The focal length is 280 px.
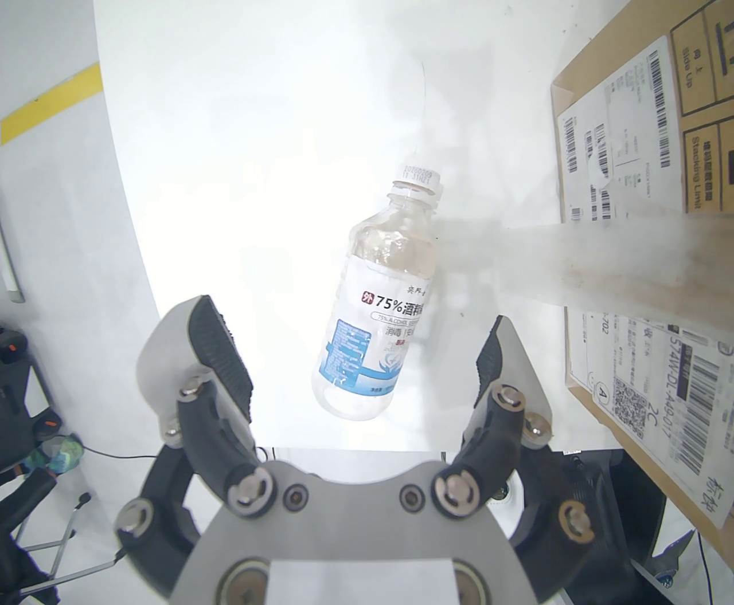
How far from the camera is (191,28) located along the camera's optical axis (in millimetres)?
202

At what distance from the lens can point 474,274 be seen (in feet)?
0.716

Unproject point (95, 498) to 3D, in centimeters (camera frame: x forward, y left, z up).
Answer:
(140.7, 148.3, -109.4)

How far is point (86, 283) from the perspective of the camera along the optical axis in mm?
1054

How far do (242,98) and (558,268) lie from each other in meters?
0.282

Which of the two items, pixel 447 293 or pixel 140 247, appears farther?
pixel 140 247

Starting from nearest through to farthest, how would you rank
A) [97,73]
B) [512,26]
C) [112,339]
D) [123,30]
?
[512,26]
[123,30]
[97,73]
[112,339]

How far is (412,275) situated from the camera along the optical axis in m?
0.169

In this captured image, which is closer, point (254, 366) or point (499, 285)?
point (499, 285)

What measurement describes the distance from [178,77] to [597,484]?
1.035 m

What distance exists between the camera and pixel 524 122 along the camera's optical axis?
0.607 ft

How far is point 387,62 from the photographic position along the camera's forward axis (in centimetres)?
18.9

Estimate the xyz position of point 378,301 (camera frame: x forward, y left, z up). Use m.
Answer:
(0.171, -0.014, 0.002)

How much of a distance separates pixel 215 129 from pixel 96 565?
9.421ft

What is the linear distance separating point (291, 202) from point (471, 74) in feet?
0.528

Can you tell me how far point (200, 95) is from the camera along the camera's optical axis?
21.5cm

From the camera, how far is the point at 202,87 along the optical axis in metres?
0.213
